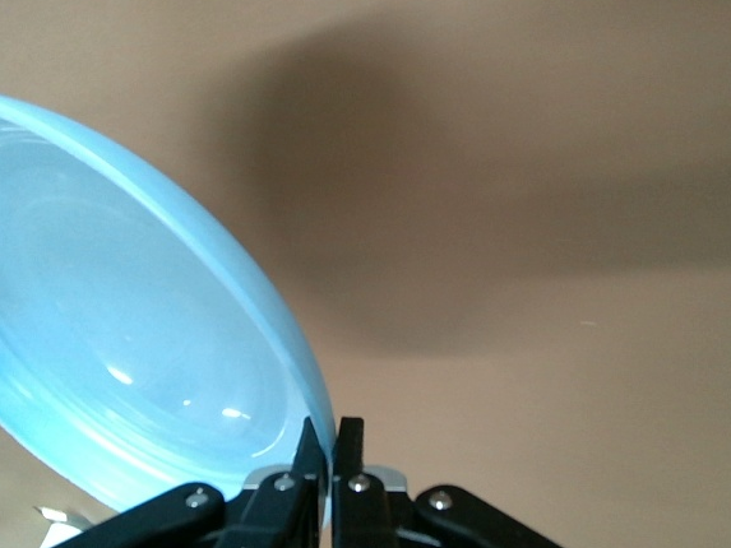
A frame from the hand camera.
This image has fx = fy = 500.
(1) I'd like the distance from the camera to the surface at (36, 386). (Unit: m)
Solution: 0.222 meters
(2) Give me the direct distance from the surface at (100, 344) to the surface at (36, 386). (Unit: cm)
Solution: 5.3 centimeters
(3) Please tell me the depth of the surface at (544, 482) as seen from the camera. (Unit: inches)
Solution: 14.2 inches
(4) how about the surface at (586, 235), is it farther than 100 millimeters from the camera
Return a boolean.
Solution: true
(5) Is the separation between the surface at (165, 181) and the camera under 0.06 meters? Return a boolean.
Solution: false
